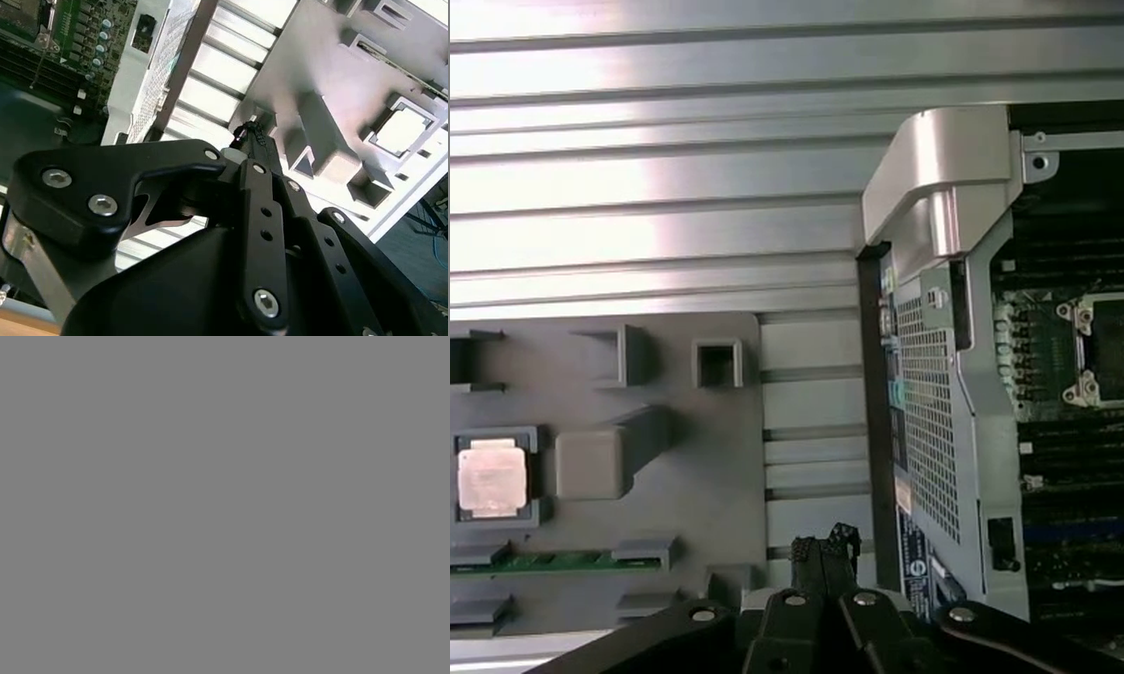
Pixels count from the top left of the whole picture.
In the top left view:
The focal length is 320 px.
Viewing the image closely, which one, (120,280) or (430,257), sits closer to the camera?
(120,280)

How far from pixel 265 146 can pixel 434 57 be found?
0.930ft

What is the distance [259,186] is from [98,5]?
0.29 metres

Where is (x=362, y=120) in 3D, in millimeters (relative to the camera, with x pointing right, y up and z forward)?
(161, 55, 368)

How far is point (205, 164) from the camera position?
0.11 meters

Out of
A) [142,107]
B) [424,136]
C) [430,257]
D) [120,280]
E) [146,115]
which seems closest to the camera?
[120,280]

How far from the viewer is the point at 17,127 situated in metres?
0.31

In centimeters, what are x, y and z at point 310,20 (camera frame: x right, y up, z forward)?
(8.7, 14.8, 31.6)

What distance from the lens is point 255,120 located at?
36.5cm

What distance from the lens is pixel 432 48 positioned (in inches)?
12.63

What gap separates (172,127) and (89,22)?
0.14 meters

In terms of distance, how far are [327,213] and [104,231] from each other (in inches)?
3.17

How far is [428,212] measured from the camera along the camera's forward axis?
1180 mm

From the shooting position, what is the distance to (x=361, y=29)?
1.036 ft

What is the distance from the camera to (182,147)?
0.11 metres

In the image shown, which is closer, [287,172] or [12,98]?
[12,98]

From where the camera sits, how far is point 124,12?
30.9 centimetres

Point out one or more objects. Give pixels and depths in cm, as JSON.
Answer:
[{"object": "cpu", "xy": [402, 130], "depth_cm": 35.4}]
